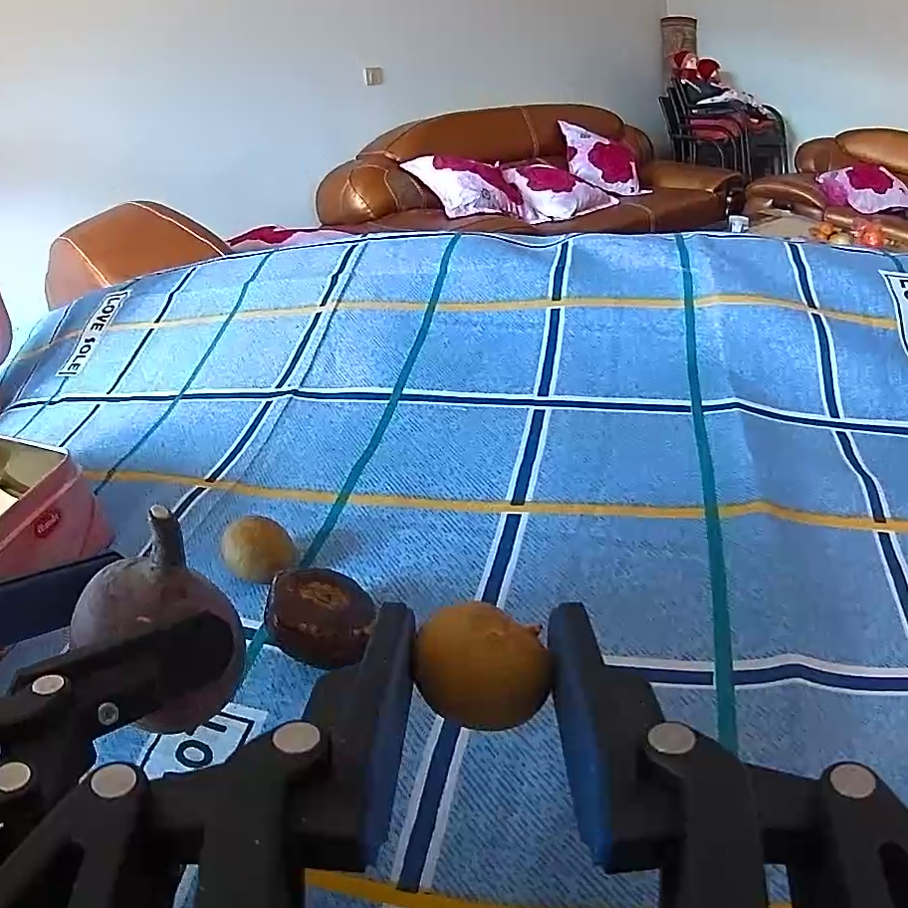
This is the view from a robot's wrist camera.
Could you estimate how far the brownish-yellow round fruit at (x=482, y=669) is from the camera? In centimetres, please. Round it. 10 cm
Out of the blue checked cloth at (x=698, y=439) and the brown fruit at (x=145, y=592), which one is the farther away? the blue checked cloth
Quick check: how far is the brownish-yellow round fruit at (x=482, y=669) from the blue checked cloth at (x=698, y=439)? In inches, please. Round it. 8 in
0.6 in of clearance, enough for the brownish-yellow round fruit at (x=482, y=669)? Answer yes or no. no
